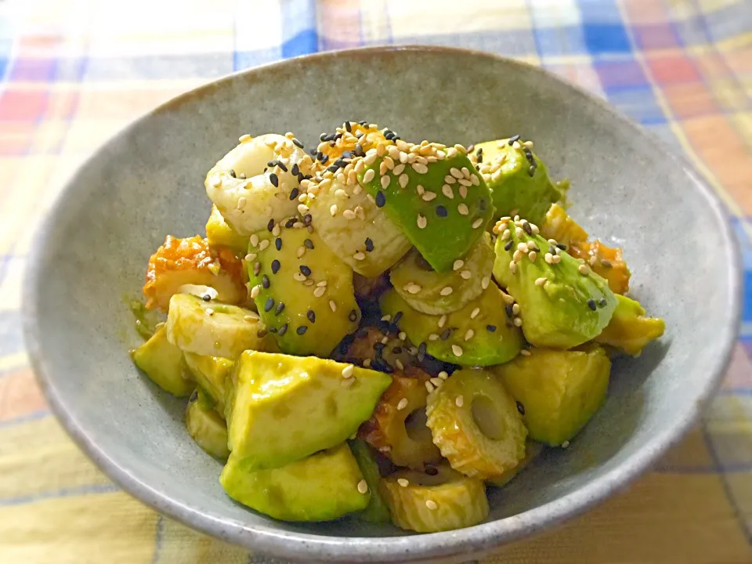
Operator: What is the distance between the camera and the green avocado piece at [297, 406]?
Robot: 213 mm
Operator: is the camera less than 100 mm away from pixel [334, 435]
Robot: no
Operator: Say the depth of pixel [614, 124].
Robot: 280 mm
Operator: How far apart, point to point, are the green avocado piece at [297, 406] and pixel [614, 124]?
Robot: 125 mm
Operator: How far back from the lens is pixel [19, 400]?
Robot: 281 mm
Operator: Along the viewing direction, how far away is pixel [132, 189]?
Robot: 278 mm
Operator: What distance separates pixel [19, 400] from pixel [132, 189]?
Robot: 65 mm
